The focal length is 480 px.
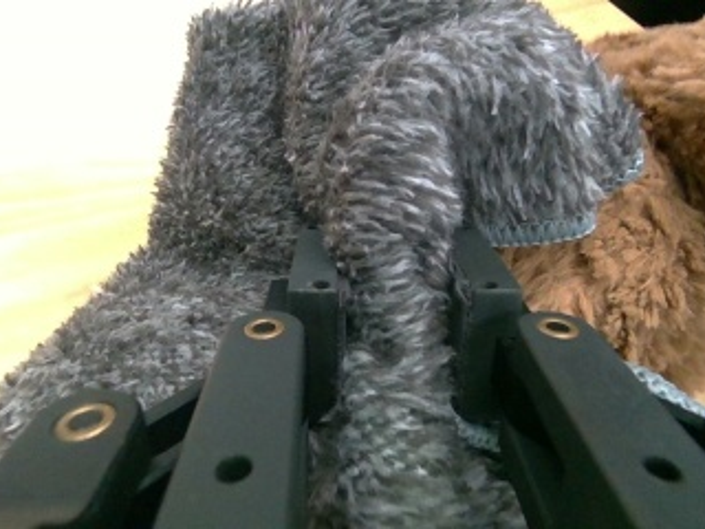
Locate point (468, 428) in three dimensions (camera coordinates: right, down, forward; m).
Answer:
(0.021, 0.029, 0.085)

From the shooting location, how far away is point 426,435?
3.20 inches

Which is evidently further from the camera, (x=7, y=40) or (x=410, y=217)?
(x=7, y=40)

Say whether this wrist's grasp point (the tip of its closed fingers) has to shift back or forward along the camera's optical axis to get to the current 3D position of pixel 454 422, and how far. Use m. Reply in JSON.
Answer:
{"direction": "back", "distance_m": 0.027}

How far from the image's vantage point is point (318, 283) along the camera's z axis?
0.277 ft

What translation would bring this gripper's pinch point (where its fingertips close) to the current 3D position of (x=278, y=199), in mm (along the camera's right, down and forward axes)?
(-30, -20, 18)

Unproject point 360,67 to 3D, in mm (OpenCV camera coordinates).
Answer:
(2, -44, 106)

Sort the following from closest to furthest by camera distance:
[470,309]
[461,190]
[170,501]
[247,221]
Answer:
[170,501]
[470,309]
[461,190]
[247,221]

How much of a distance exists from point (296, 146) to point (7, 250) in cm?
13.5

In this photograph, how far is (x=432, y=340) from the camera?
8.8cm

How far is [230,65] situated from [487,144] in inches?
3.09

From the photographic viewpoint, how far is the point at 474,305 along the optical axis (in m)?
0.079

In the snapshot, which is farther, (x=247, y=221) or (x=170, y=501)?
(x=247, y=221)

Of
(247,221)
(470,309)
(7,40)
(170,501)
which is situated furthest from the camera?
(7,40)

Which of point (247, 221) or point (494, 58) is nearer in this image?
point (494, 58)

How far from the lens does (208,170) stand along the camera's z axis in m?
0.136

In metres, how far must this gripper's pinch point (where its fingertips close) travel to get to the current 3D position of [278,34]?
0.073

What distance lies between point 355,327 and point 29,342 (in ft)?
0.438

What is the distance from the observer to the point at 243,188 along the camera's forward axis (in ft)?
0.435

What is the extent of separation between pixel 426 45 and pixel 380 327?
0.186ft

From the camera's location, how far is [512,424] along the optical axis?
7.6 centimetres

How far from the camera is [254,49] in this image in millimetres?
132

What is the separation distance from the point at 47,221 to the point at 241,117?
0.351 ft

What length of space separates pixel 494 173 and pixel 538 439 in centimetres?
5.5

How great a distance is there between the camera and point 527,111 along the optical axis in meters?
0.095

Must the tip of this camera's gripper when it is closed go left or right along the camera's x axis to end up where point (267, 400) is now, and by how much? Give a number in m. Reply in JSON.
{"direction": "left", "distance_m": 0.021}

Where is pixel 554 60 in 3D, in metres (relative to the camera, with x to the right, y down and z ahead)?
(0.040, -0.041, 0.095)
